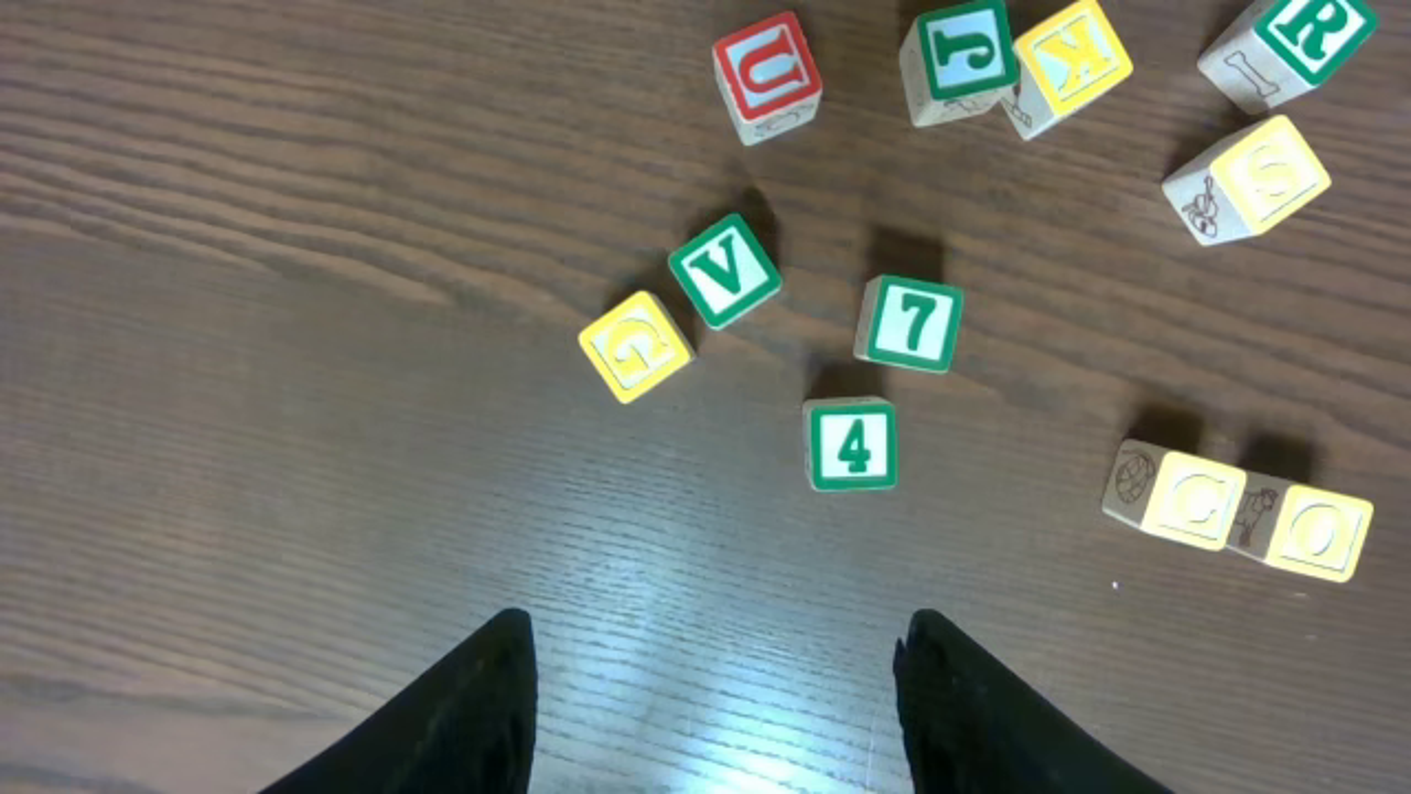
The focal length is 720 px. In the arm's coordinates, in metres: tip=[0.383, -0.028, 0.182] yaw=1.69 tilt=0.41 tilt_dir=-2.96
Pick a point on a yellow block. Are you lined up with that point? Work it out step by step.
Yellow block: pixel (1271, 175)
Where the gripper would land: (722, 459)
Offset right in the picture ≈ 0.185 m
Offset up in the picture ≈ 0.103 m
Picture right, in the arm's axes = (cos(yaw), sin(yaw)) = (cos(1.69), sin(1.69)) = (-0.119, 0.993)
Picture up, in the arm's axes = (-sin(yaw), cos(yaw)) = (-0.993, -0.119)
Move = offset right · picture right + offset up · picture up = 0.185 · (-0.119, 0.993) + 0.103 · (-0.993, -0.119) = (-0.124, 0.171) m
Goal = tip + move = (0.383, -0.028) + (-0.124, 0.171) = (0.259, 0.143) m
Distance to move = √((-0.124)² + 0.171²) = 0.211 m
Lined up (within 0.02 m)? 0.211 ≥ 0.02, so no
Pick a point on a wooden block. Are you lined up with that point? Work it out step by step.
Wooden block: pixel (766, 73)
Where the gripper would land: (722, 459)
Offset right in the picture ≈ 0.014 m
Offset up in the picture ≈ 0.137 m
Picture right, in the arm's axes = (cos(yaw), sin(yaw)) = (cos(1.69), sin(1.69)) = (-0.119, 0.993)
Picture up, in the arm's axes = (-sin(yaw), cos(yaw)) = (-0.993, -0.119)
Move = offset right · picture right + offset up · picture up = 0.014 · (-0.119, 0.993) + 0.137 · (-0.993, -0.119) = (-0.138, -0.002) m
Goal = tip + move = (0.383, -0.028) + (-0.138, -0.002) = (0.245, -0.030) m
Distance to move = √((-0.138)² + (-0.002)²) = 0.138 m
Lined up (within 0.02 m)? 0.138 ≥ 0.02, so no
